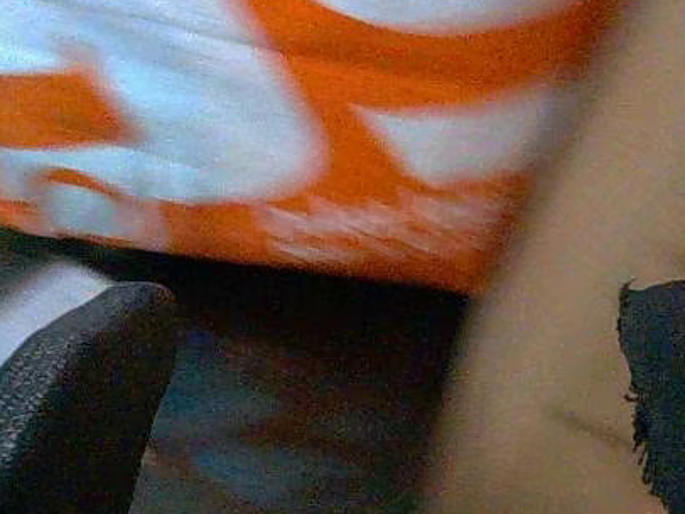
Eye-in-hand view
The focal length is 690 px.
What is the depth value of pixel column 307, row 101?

Roughly 244 millimetres.

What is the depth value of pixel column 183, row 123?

Roughly 260 millimetres.

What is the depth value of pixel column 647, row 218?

Roughly 135 millimetres.

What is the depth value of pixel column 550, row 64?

Roughly 232 millimetres.

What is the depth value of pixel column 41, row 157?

Roughly 291 millimetres.

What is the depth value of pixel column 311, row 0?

Roughly 216 millimetres.

